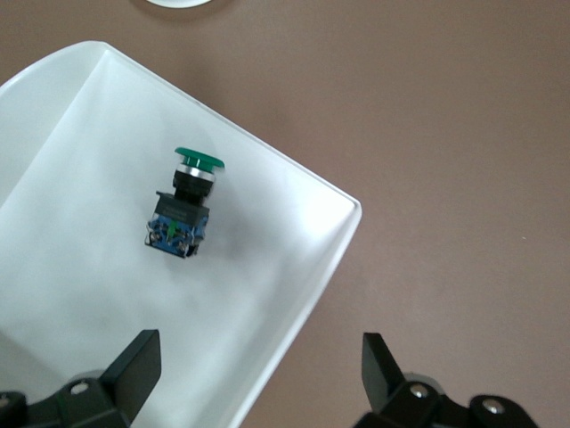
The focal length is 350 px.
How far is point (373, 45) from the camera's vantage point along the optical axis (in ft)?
1.16

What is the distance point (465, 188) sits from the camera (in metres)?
0.34

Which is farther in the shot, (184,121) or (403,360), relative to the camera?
(403,360)

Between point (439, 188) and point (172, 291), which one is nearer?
point (172, 291)

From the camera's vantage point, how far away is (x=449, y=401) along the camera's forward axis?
0.11 m

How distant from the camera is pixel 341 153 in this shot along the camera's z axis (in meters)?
0.35

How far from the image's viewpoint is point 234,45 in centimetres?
36.1

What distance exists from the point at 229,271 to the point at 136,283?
3.09 inches

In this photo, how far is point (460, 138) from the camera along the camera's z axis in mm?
345

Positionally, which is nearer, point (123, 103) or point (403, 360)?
point (123, 103)

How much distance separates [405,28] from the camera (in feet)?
1.15

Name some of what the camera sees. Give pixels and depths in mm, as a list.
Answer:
- button (186,203): 257 mm
- drawer (80,144): 293 mm

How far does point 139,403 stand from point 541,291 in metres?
0.37

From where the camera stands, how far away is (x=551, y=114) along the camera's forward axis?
34.0cm

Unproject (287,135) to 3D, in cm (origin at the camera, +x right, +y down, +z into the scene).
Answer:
(0.0, -8.3, 35.5)

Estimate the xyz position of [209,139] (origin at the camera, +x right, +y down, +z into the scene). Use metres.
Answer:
(-0.065, -0.063, 0.287)

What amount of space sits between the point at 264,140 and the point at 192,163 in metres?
0.12

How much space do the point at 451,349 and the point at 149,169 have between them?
33.3cm
